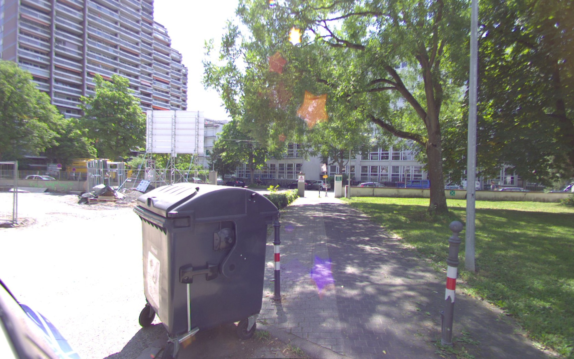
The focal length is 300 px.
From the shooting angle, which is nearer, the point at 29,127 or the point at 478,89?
the point at 478,89

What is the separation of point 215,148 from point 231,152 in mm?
10162

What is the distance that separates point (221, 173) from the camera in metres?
50.0

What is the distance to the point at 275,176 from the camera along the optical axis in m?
54.5

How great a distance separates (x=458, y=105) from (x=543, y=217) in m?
8.50

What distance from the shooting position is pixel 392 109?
13.7 metres

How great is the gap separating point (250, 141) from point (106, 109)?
59.2 ft

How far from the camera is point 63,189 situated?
26.3 meters

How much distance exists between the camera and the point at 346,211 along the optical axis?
1216 centimetres

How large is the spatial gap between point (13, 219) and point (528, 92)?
20.2 m

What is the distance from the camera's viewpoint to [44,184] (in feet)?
86.9

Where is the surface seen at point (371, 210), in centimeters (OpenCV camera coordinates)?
(358, 127, 1203)

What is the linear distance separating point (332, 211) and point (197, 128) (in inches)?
658

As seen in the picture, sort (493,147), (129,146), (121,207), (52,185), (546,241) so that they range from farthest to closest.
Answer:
(129,146) > (52,185) > (121,207) > (493,147) > (546,241)

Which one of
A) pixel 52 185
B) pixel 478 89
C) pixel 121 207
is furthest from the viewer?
pixel 52 185

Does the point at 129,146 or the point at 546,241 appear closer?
the point at 546,241

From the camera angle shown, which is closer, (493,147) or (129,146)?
(493,147)

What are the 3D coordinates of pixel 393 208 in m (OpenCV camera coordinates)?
(5.24, 1.35, 14.05)

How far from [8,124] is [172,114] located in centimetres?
2215

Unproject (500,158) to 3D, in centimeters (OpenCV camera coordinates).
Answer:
(953, -87, 1303)

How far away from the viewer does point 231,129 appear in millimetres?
42650

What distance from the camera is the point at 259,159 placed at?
45378 millimetres

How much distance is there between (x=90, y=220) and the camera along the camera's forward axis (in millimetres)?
11241
